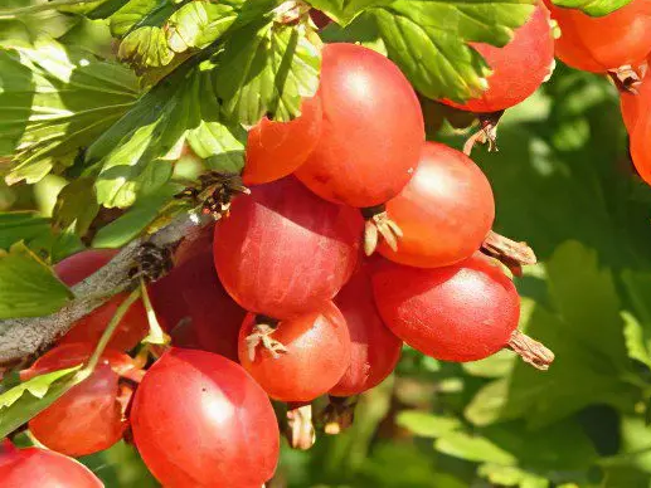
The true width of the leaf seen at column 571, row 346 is 32 millimeters.
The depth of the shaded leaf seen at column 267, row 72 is 214 millimeters.
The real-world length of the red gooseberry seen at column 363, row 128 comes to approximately 19 millimeters.
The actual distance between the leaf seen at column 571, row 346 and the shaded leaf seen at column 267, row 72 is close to 146 millimeters.
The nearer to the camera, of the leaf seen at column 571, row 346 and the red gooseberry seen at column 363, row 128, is the red gooseberry.
